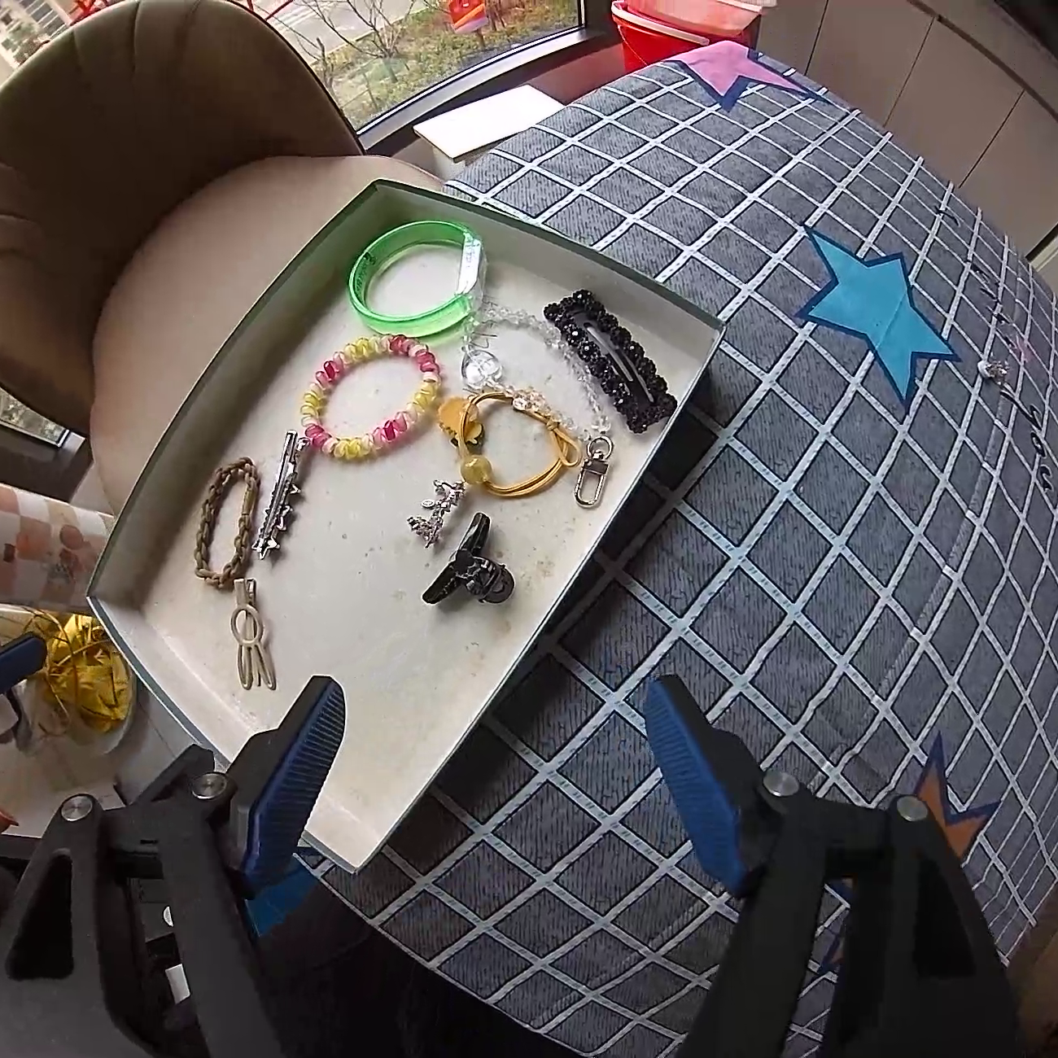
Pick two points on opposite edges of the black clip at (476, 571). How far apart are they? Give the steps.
True size ≈ 3.0 cm
Edges: (452, 556), (510, 593)
Size in the image = √((510 - 452)² + (593 - 556)²) = 69 px
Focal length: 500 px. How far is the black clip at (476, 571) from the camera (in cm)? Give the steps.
Depth = focal length · true size / size in the image = 500 · 3.0 / 69 = 21.7 cm
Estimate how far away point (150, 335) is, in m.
0.429
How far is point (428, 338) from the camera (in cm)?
23.6
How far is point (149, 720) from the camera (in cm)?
85.6
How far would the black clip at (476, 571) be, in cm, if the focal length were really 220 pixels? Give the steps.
Depth = focal length · true size / size in the image = 220 · 3.0 / 69 = 9.6 cm
